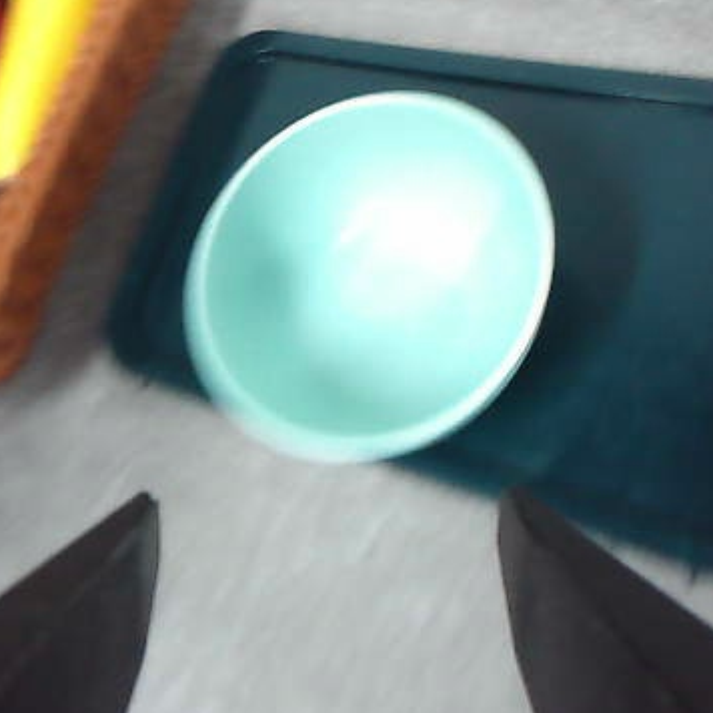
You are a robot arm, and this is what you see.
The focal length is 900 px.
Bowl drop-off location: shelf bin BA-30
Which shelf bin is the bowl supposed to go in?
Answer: The bowl should go in shelf bin BA-30.
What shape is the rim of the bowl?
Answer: The rim of the bowl is round.
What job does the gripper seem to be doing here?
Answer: Probably picking up or placing a bowl.
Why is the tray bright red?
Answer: It isn't red; it's dark teal.
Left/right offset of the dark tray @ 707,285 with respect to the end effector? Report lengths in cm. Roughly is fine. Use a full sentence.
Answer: The side offset from the fingertips to the dark tray @ 707,285 works out to 13 cm to the right.
